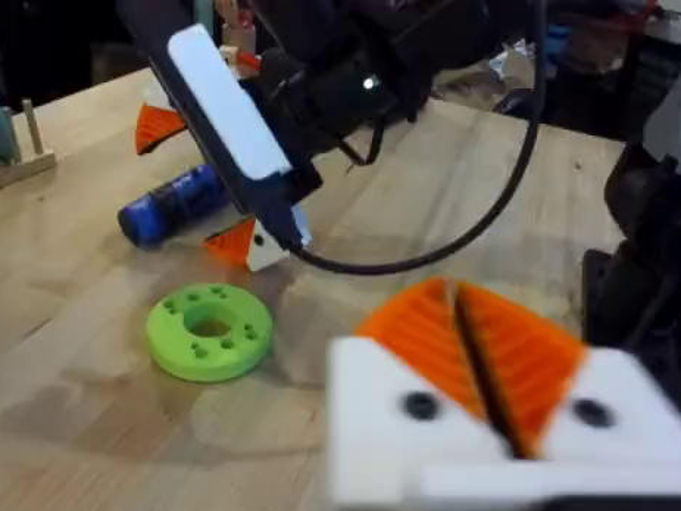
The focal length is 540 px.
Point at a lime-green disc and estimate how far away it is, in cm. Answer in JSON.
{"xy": [209, 324], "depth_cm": 40.8}
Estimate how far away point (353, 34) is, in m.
0.342
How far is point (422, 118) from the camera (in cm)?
84.5
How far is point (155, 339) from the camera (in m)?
0.369
